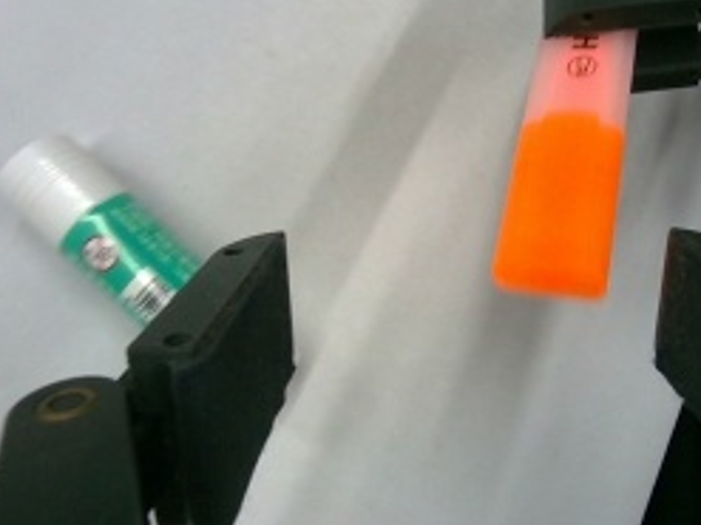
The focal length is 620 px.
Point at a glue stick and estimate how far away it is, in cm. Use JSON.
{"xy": [58, 185], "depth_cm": 16.8}
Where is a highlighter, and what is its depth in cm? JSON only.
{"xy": [563, 183], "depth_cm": 14.2}
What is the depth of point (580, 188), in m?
0.141
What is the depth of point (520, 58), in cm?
23.1
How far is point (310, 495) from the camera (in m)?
0.190
